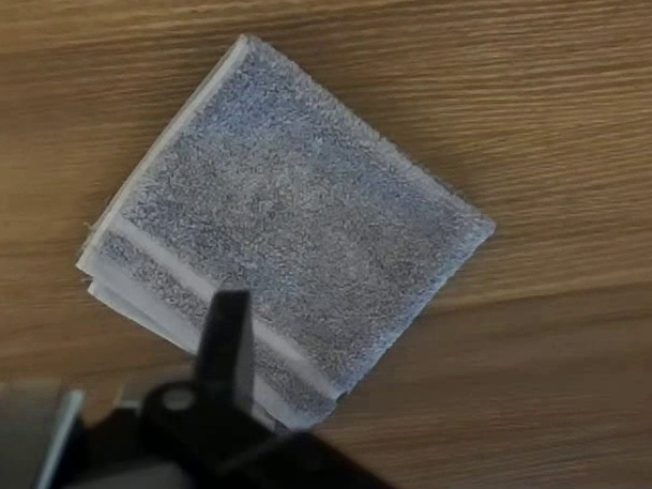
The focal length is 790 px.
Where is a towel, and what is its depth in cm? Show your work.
Pixel: (275, 205)
Opposite edges: (152, 146), (394, 340)
Size in the image = √((394 − 152)² + (340 − 146)²) = 310 px
Real size ≈ 17.5 cm
Distance = focal length × real size ÷ size in the image = 790 × 17.5 ÷ 310 = 44.6 cm
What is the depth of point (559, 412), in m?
0.495
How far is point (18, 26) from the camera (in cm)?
42.1
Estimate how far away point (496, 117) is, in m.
0.434
